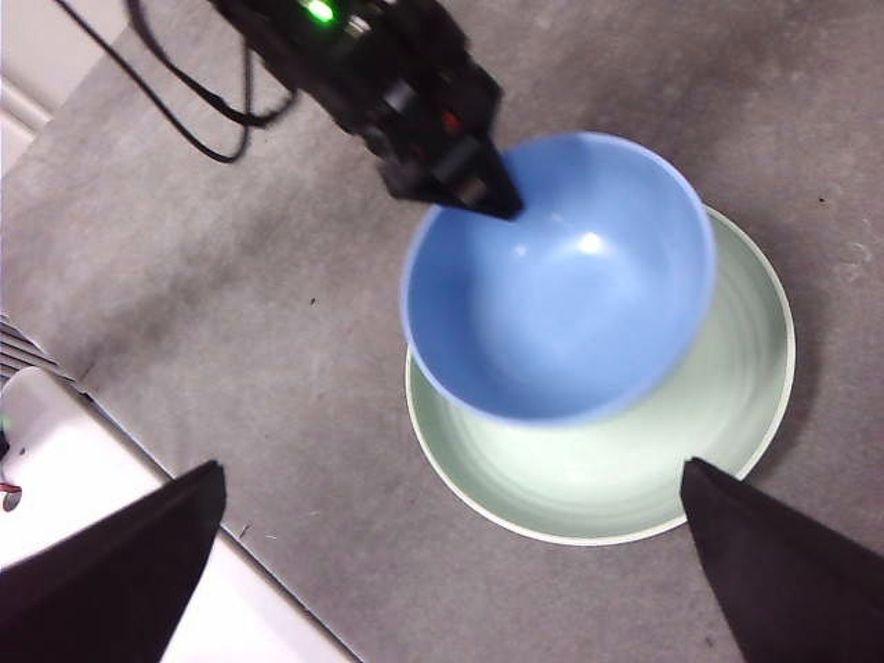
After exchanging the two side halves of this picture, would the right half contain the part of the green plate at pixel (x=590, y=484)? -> no
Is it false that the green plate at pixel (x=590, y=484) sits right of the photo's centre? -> no
